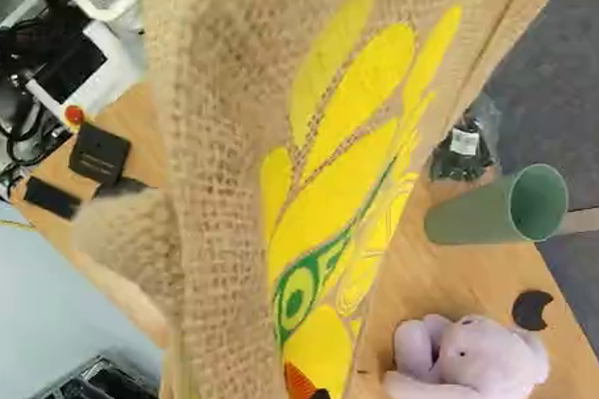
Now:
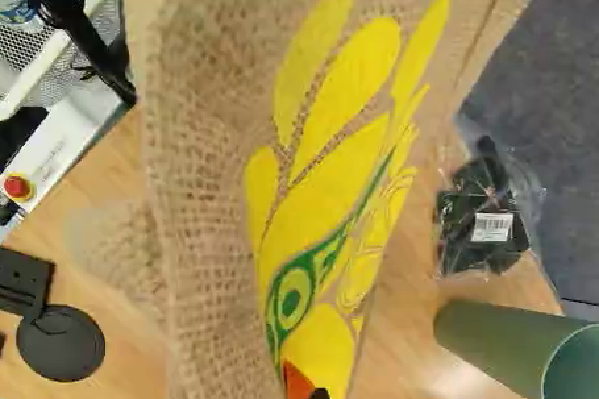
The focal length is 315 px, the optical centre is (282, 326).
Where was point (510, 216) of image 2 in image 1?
[477, 136]
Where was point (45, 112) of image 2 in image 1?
[105, 58]
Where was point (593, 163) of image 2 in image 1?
[529, 82]
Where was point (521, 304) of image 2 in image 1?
hidden
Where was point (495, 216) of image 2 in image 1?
[467, 134]
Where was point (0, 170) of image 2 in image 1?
[62, 101]
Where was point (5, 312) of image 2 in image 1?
[85, 178]
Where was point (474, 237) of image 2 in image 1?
[451, 147]
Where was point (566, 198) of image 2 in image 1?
[515, 118]
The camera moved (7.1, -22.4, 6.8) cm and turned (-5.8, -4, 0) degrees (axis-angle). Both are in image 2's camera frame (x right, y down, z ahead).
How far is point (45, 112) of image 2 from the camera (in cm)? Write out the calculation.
In image 1: (105, 58)
Lens distortion: too large to triangulate
Depth ≈ 47.2 cm
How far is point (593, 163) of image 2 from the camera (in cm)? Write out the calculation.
In image 1: (529, 82)
Lens distortion: too large to triangulate
Depth ≈ 29.8 cm
